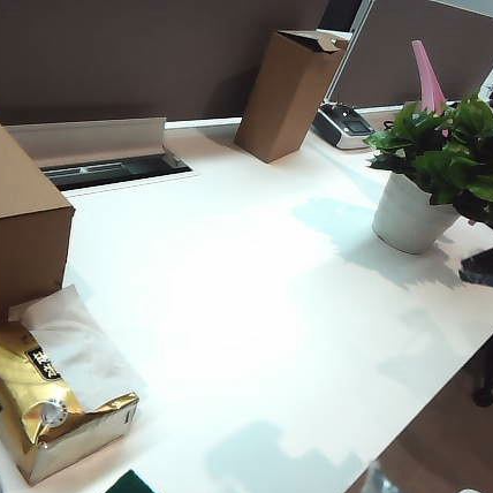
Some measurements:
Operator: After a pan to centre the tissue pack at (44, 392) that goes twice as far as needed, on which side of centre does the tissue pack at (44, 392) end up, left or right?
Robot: right
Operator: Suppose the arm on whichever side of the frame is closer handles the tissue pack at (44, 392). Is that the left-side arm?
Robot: yes
